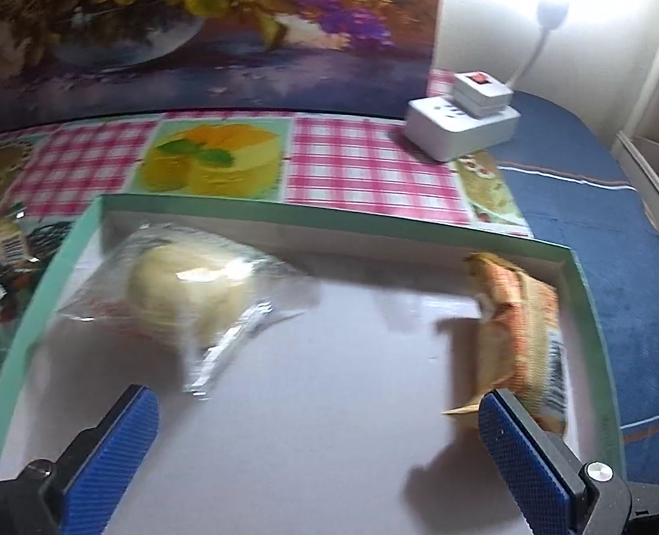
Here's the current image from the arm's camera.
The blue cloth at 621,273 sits 240 mm from the camera.
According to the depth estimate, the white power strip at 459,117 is 284 mm from the camera.
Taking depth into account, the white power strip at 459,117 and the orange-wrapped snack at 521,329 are 199 mm apart.
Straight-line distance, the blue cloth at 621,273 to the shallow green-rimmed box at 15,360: 400 mm.
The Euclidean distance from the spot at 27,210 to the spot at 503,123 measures 412 mm.
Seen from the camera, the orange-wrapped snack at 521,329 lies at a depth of 154 mm.
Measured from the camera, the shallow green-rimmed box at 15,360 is 138 mm away.
